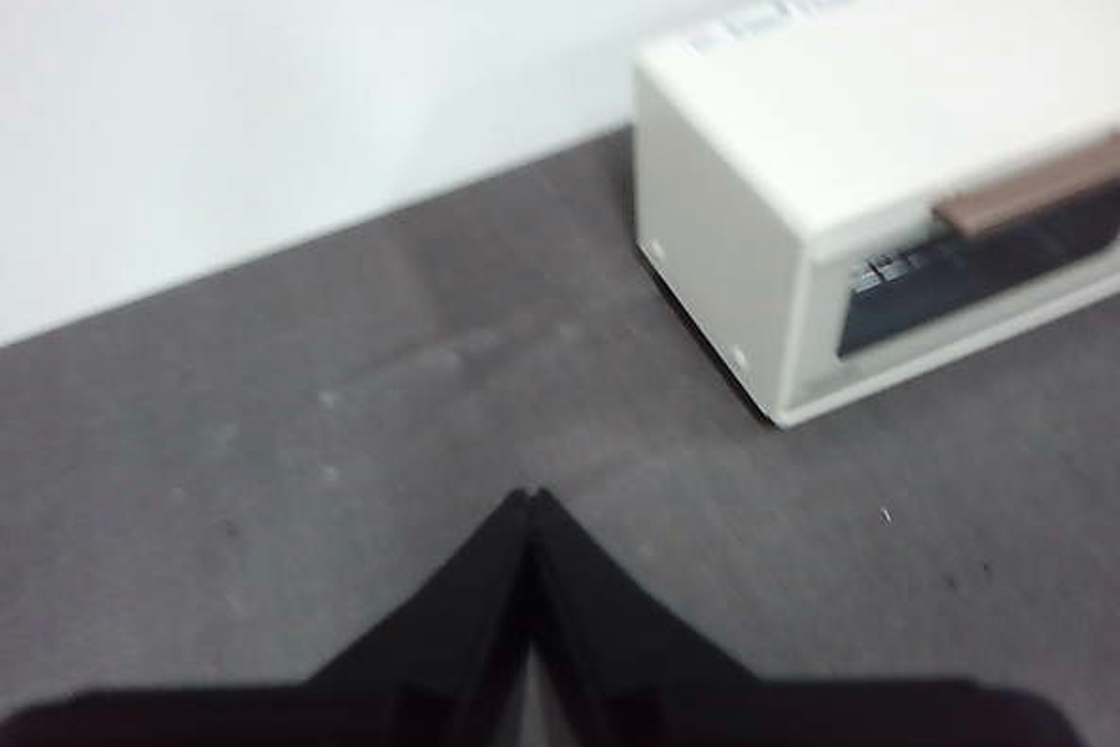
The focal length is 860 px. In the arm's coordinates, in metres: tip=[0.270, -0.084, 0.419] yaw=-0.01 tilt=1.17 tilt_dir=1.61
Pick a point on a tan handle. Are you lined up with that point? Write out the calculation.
Tan handle: pixel (979, 210)
Where the gripper would land, going straight down: below the image
Offset right in the image ≈ 0.221 m
Offset up in the image ≈ 0.320 m
Image right, in the arm's axes = (cos(yaw), sin(yaw)) = (cos(-0.01), sin(-0.01)) = (1.000, -0.010)
Image up, in the arm's axes = (-sin(yaw), cos(yaw)) = (0.010, 1.000)
Move = offset right × image right + offset up × image up = 0.221 × (1.000, -0.010) + 0.320 × (0.010, 1.000) = (0.224, 0.318) m
New position = tip + move = (0.270, -0.084) + (0.224, 0.318) = (0.494, 0.234) m
Distance to move = √(0.224² + 0.318²) = 0.389 m
Lined up (within 0.02 m)? 0.389 ≥ 0.02, so no
